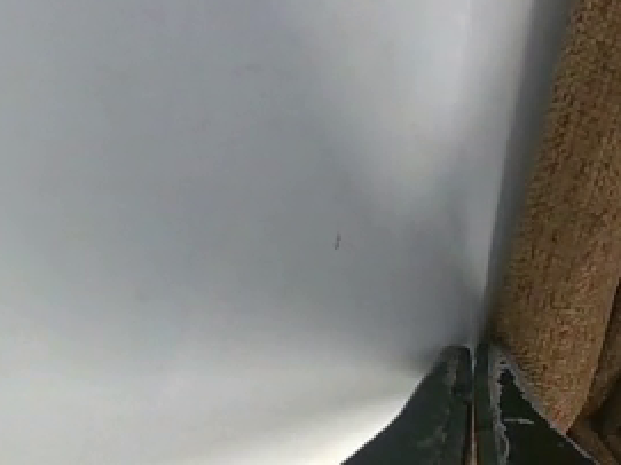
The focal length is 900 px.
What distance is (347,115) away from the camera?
4.28 inches

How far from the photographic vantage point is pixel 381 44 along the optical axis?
0.105m

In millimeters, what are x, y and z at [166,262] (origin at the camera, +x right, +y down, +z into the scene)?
(-16, 3, 108)

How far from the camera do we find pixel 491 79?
4.61 inches

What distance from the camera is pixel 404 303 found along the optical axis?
0.134 m

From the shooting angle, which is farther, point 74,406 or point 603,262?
point 603,262

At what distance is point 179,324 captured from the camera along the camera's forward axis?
115mm

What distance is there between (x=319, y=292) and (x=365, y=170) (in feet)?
0.062

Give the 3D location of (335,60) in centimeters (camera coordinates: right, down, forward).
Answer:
(0.3, -2.0, 10.4)

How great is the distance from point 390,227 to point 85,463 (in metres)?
0.049

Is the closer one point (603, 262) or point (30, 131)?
point (30, 131)

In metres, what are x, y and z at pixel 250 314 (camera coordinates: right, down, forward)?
(-0.007, 0.010, 0.119)

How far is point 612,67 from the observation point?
0.118 meters

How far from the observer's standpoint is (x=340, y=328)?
0.129m

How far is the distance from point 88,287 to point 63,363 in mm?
11

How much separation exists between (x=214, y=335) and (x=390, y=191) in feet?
0.096

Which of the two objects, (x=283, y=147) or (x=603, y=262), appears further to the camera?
(x=603, y=262)

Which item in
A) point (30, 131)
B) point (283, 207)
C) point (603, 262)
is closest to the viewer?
point (30, 131)

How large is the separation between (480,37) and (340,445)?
0.228ft

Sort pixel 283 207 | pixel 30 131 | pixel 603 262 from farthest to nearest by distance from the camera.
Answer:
1. pixel 603 262
2. pixel 283 207
3. pixel 30 131

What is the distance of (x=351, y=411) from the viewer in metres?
0.142

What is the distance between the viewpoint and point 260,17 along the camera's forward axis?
9.6 centimetres
